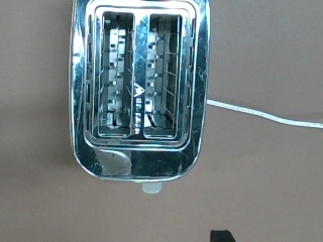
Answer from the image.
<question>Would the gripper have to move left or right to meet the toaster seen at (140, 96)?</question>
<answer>Right, as far as I can tell.</answer>
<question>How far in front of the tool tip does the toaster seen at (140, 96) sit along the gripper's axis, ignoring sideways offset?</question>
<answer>Roughly 28.6 centimetres ahead of the tips.</answer>
